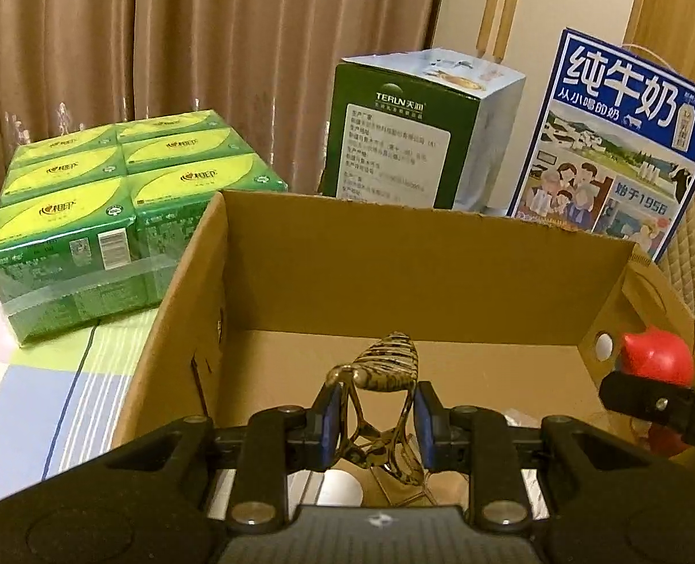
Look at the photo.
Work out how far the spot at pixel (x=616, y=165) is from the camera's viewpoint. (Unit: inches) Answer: 17
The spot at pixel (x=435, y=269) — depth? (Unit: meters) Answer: 0.31
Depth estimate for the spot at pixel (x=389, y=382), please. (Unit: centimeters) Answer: 14
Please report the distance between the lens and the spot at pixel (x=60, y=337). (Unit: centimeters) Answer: 31
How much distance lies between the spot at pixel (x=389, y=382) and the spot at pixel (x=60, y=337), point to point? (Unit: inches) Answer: 12
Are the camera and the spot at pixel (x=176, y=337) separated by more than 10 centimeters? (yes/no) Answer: Yes.
